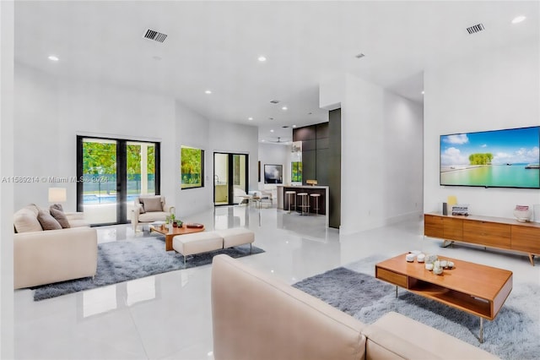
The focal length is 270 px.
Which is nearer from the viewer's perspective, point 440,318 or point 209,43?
point 440,318

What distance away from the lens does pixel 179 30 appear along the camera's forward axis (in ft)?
13.2

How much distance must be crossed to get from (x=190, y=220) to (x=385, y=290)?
5.89 m

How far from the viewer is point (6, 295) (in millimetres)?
842

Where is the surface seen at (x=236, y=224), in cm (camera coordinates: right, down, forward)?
(-90, 120, 725)

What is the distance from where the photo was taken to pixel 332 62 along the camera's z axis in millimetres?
5262

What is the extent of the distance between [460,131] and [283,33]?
3.72 m

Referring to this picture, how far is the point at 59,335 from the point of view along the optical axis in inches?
85.6

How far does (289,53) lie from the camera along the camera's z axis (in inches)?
189

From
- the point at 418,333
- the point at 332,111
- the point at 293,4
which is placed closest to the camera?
the point at 418,333

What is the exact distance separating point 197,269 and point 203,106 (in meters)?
6.09

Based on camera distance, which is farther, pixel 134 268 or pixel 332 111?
pixel 332 111

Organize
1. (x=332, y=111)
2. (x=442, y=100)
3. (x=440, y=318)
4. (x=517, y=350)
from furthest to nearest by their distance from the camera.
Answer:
(x=332, y=111), (x=442, y=100), (x=440, y=318), (x=517, y=350)

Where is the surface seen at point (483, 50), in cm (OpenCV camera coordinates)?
(373, -227, 470)

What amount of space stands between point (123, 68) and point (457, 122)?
6611 mm

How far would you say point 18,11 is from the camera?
351 centimetres

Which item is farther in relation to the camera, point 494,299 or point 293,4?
point 293,4

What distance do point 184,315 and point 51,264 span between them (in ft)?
5.91

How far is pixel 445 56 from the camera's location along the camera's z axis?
492 centimetres

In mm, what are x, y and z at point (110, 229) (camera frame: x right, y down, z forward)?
(-3688, 1144, 6227)

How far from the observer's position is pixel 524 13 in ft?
12.0

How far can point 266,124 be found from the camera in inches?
448

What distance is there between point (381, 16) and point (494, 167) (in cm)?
321
